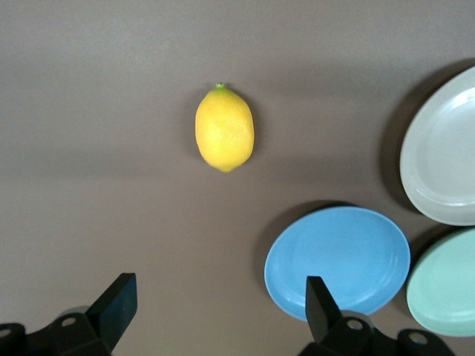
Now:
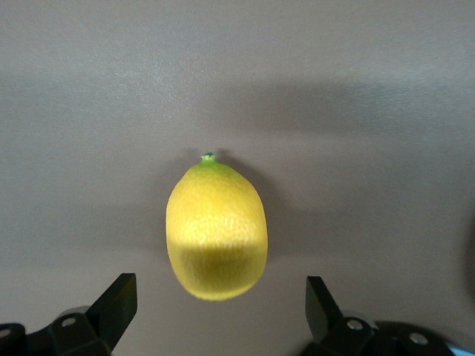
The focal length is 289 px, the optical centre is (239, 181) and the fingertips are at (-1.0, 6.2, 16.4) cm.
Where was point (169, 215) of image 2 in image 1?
[198, 117]
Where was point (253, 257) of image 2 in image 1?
[245, 139]
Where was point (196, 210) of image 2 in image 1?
[214, 111]
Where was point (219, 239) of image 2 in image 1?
[226, 128]
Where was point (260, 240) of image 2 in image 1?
[249, 130]
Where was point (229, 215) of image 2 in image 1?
[232, 114]
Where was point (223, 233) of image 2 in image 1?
[229, 125]
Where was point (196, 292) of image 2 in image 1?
[212, 163]
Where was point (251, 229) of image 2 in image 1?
[244, 123]
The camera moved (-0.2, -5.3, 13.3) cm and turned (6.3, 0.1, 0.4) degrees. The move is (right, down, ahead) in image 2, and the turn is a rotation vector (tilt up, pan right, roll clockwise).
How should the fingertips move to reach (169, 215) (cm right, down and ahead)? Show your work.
In image 1: (198, 117)
Lens distortion: small
Without the rotation = (198, 117) rotated by (-6.3, -0.1, -0.4) degrees = (198, 150)
Parallax in y = 150 − 215 = -65 px
Pixels from centre = 150 − 181 = -31 px
Depth = (focal length × move down − pixels from centre × move ahead) ÷ parallax = (289 × (-5.3) − (-31) × 13.3) ÷ (-65) = (-1531.7 − (-412.3)) ÷ (-65) = -1119.4 ÷ (-65) = 17.2 cm
Right of the camera = (x − centre x) × depth ÷ focal length = (169 − 239) × 17.2 ÷ 289 = -4.2 cm
Down from the camera = (y − centre y) × depth ÷ focal length = (215 − 181) × 17.2 ÷ 289 = 2.0 cm
From the fingertips = (right, down, depth) − fingertips = (-4.2, 2.0, 17.2) − (-1.0, 6.2, 16.4) = (-3.2, -4.2, 0.8) cm
Between the fingers? no
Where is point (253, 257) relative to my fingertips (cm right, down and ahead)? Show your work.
In image 1: (245, 139)
Lens distortion: small
Without the rotation = (245, 139) rotated by (-6.3, -0.1, -0.4) degrees = (244, 171)
Parallax in y = 171 − 257 = -86 px
Pixels from centre = 171 − 181 = -10 px
Depth = (focal length × move down − pixels from centre × move ahead) ÷ parallax = (289 × (-5.3) − (-10) × 13.3) ÷ (-86) = (-1531.7 − (-133)) ÷ (-86) = -1398.7 ÷ (-86) = 16.3 cm
Right of the camera = (x − centre x) × depth ÷ focal length = (253 − 239) × 16.3 ÷ 289 = 0.8 cm
Down from the camera = (y − centre y) × depth ÷ focal length = (257 − 181) × 16.3 ÷ 289 = 4.3 cm
From the fingertips = (right, down, depth) − fingertips = (0.8, 4.3, 16.3) − (-1.0, 6.2, 16.4) = (1.8, -1.9, -0.1) cm
Between the fingers? no
